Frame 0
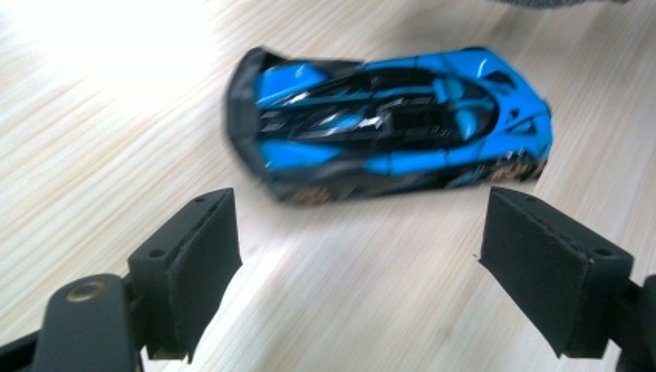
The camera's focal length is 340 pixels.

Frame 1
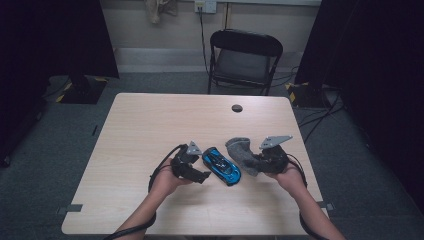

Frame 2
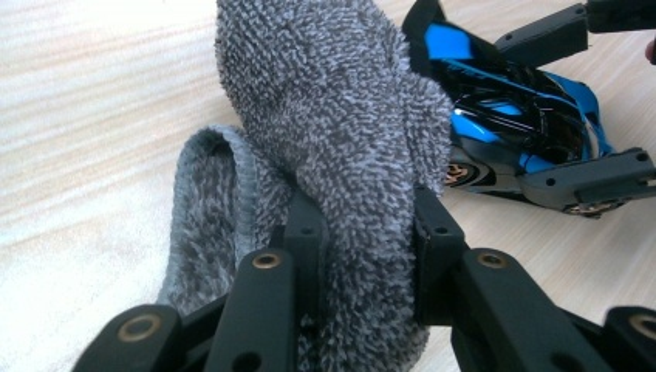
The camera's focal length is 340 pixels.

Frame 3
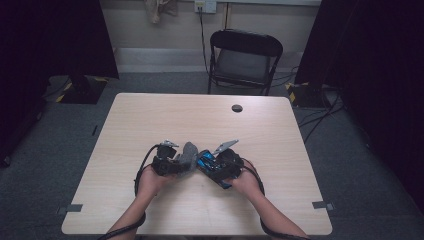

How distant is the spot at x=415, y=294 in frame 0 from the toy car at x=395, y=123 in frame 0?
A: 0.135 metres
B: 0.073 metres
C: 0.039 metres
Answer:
B
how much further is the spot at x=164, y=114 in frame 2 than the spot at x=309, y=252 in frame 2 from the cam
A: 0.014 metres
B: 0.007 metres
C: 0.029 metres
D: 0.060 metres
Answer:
D
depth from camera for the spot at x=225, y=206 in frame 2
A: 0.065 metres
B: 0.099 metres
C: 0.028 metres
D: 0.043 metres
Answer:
B
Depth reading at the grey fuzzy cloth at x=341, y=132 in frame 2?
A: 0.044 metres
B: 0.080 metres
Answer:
B
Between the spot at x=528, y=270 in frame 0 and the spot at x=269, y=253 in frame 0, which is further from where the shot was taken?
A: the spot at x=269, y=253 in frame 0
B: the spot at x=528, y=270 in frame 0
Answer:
A
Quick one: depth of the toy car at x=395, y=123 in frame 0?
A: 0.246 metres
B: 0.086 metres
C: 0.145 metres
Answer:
C
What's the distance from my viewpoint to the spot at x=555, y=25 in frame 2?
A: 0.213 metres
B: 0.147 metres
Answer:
B
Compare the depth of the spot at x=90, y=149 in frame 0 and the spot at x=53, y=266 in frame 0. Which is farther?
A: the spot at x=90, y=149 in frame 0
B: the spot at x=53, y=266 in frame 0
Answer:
A
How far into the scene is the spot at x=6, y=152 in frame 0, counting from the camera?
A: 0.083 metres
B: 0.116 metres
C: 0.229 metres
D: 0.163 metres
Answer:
D
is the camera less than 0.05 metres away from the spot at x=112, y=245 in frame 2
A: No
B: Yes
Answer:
A
